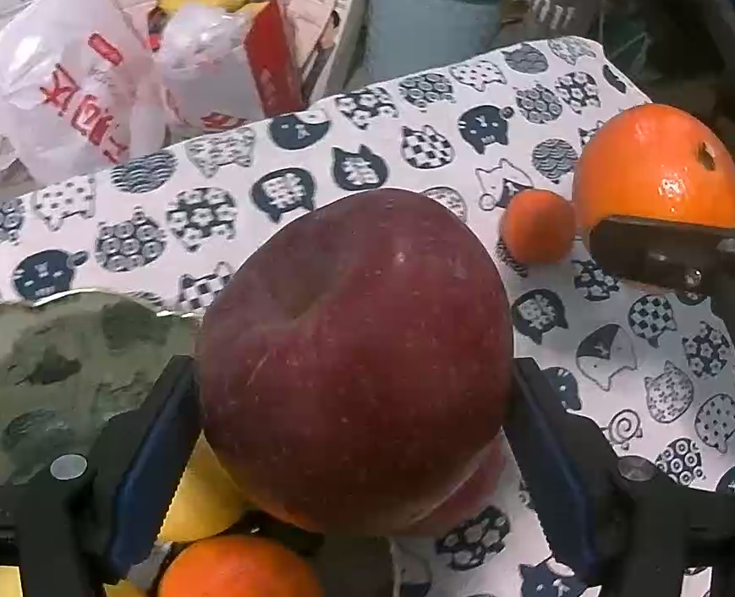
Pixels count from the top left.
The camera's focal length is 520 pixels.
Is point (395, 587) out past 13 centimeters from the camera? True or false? True
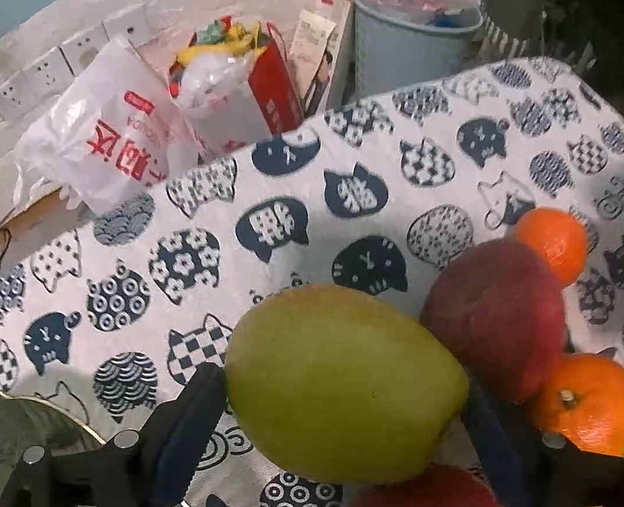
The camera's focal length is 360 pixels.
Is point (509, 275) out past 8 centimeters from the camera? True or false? True
